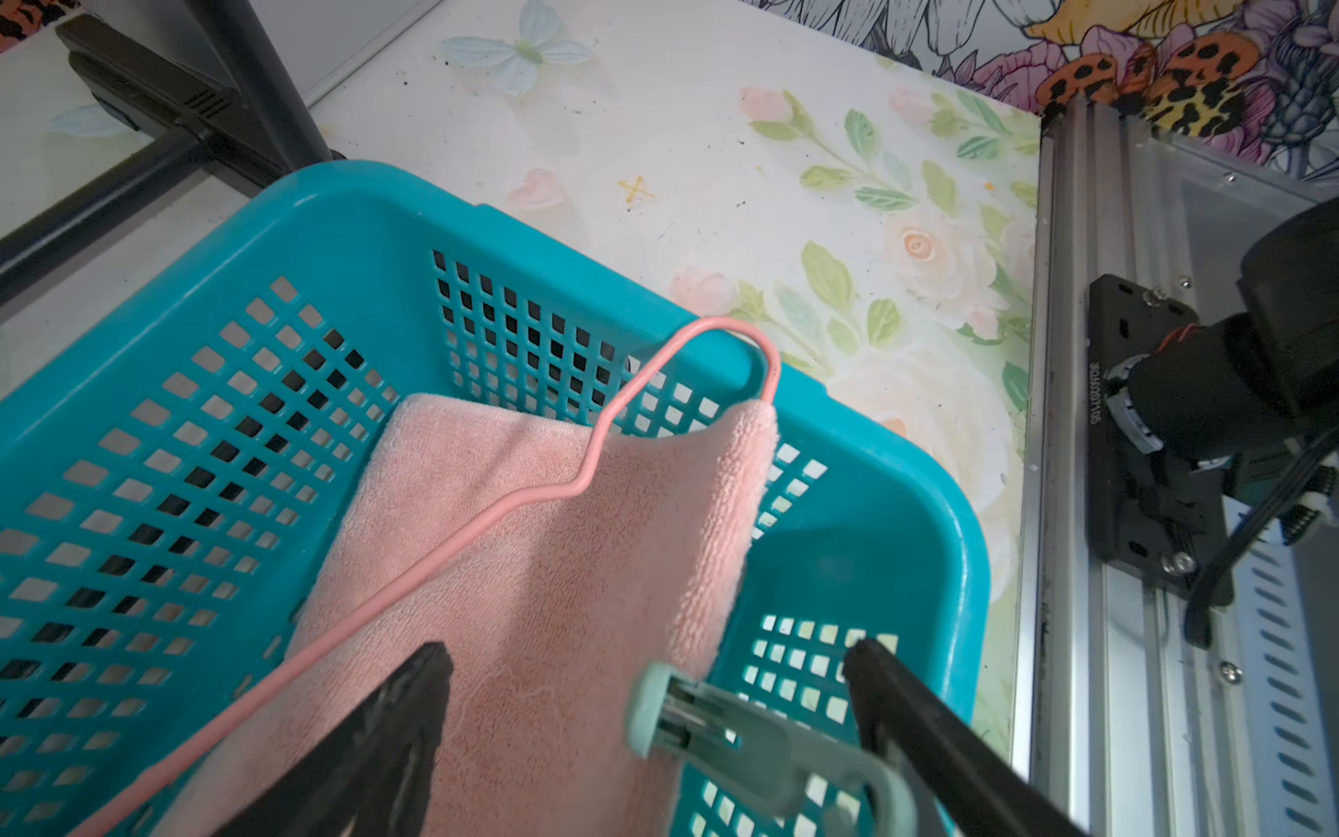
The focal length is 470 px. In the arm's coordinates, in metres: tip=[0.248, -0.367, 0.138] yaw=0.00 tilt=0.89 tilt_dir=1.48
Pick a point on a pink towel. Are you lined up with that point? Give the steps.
Pink towel: at (593, 588)
Going straight down, the gripper lands at: (624, 647)
Gap right in the picture ~ -0.015 m
Gap up in the picture ~ 0.020 m
Picture right, in the arm's axes = (cos(yaw), sin(yaw)) = (cos(0.00), sin(0.00)) = (1.000, 0.000)
Picture up, in the arm's axes = (-sin(yaw), cos(yaw)) = (0.000, 1.000)
Move = gap right * picture right + gap up * picture up = -0.015 * (1.000, 0.000) + 0.020 * (0.000, 1.000) = (-0.015, 0.020) m
Target = tip + move = (0.248, -0.367) + (-0.015, 0.020) = (0.233, -0.347) m
Distance to move = sqrt((-0.015)**2 + 0.020**2) = 0.025 m
Lined up (within 0.02 m)? 0.025 >= 0.02, so no
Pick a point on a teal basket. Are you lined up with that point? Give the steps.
Teal basket: at (188, 443)
Going straight down, the gripper lands at: (624, 647)
Gap right in the picture ~ -0.155 m
Gap up in the picture ~ 0.063 m
Picture right, in the arm's axes = (cos(yaw), sin(yaw)) = (cos(0.00), sin(0.00)) = (1.000, 0.000)
Picture up, in the arm's axes = (-sin(yaw), cos(yaw)) = (0.000, 1.000)
Move = gap right * picture right + gap up * picture up = -0.155 * (1.000, 0.000) + 0.063 * (0.000, 1.000) = (-0.155, 0.063) m
Target = tip + move = (0.248, -0.367) + (-0.155, 0.063) = (0.093, -0.304) m
Distance to move = sqrt((-0.155)**2 + 0.063**2) = 0.167 m
Lined up (within 0.02 m)? 0.167 >= 0.02, so no
